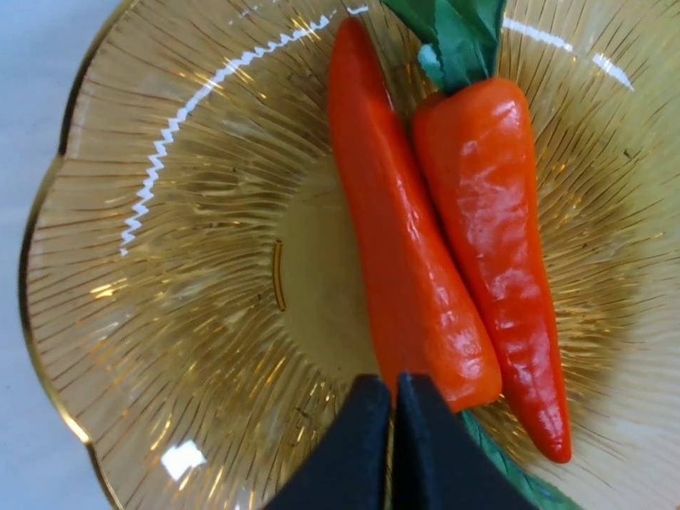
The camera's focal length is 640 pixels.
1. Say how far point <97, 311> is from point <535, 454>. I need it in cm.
about 16.5 cm
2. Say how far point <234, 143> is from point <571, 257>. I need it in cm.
about 13.4 cm
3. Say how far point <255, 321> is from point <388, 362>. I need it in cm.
about 5.3 cm
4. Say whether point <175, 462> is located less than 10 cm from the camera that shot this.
no
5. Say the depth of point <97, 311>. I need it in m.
about 0.213 m
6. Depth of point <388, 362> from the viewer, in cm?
about 21.5 cm
